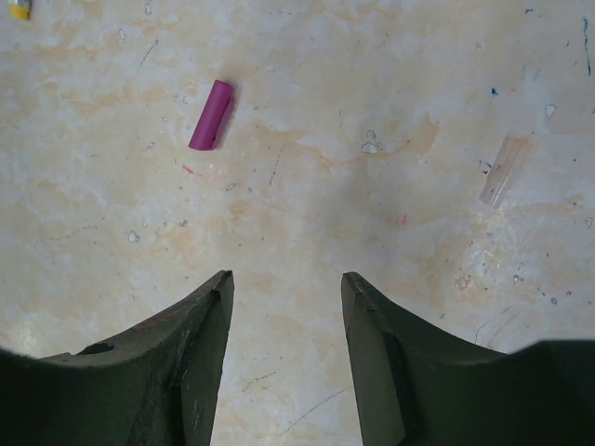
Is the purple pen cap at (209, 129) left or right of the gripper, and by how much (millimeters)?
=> Left: 46 millimeters
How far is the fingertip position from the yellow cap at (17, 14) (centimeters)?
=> 25.1 centimeters
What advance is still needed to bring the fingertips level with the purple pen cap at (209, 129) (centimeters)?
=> 9.6 centimeters
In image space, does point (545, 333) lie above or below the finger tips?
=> Below
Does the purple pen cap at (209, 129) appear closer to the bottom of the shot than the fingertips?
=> No
